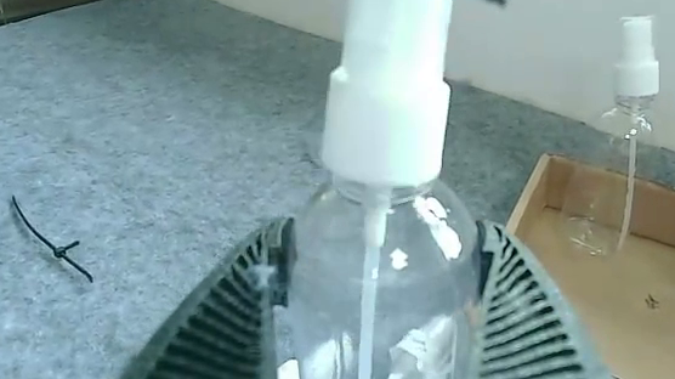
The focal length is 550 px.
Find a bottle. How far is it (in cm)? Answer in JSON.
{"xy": [597, 208], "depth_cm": 35.6}
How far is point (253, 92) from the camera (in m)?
0.498
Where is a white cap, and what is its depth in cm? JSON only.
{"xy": [637, 63], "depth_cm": 28.5}
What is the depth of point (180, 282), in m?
0.305
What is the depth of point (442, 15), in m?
0.092
